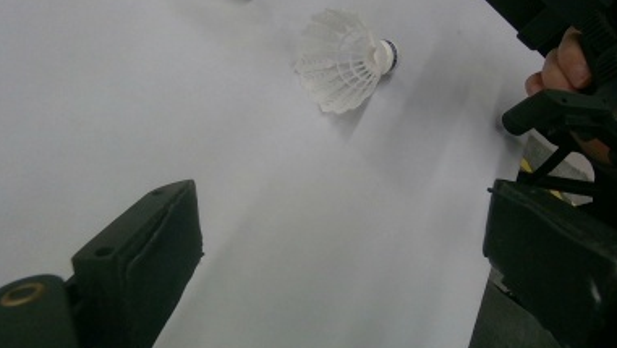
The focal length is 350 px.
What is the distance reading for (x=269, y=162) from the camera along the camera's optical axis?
8.32 inches

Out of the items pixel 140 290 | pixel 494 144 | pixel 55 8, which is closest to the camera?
pixel 140 290

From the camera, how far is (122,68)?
0.643 feet

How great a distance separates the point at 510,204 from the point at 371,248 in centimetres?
14.4

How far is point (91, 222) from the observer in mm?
163

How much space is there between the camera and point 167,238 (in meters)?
0.07

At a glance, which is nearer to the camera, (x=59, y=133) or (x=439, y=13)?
(x=59, y=133)

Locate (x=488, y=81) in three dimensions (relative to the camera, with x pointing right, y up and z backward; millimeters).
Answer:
(170, 87, -332)

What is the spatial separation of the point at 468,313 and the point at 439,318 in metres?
0.03

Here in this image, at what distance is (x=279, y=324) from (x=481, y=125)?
24.0 cm

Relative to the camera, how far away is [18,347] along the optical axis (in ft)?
0.16

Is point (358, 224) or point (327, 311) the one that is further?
point (358, 224)

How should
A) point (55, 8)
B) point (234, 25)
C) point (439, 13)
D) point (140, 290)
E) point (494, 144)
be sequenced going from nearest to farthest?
point (140, 290) < point (55, 8) < point (234, 25) < point (494, 144) < point (439, 13)

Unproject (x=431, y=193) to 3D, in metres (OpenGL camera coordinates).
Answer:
(0.089, -0.014, -0.254)

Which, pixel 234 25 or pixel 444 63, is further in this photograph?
pixel 444 63

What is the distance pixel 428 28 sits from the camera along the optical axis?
0.32m

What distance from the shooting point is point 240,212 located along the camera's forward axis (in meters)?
0.19

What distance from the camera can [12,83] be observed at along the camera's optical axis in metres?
0.17

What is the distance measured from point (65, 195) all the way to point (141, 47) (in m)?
0.10

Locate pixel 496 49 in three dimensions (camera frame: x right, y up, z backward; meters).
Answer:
(0.192, 0.127, -0.357)

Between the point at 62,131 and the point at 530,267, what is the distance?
0.20 m

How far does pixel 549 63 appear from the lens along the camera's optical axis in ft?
0.81

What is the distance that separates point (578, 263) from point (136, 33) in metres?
0.23
